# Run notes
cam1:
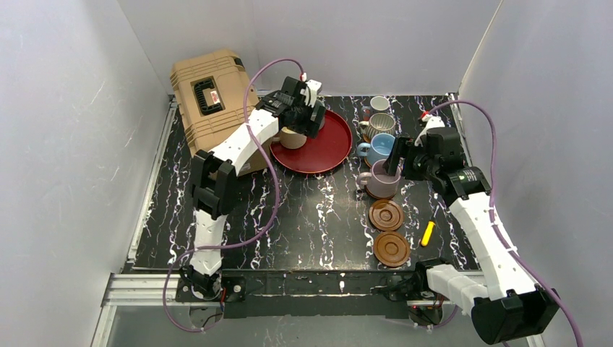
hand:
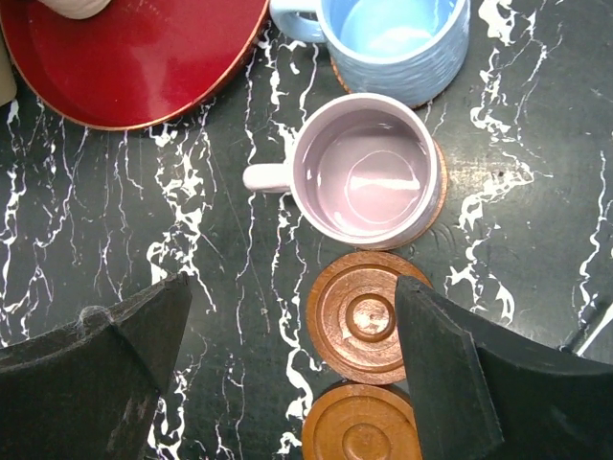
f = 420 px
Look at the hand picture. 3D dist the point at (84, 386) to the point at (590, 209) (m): 0.335
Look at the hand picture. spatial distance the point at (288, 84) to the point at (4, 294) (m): 0.388
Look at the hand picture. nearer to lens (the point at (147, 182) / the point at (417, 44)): point at (417, 44)
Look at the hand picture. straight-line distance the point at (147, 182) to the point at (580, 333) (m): 0.392
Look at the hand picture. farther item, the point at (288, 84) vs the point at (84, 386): point at (288, 84)
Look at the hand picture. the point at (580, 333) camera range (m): 0.302
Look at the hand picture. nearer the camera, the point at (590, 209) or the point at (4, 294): point at (590, 209)
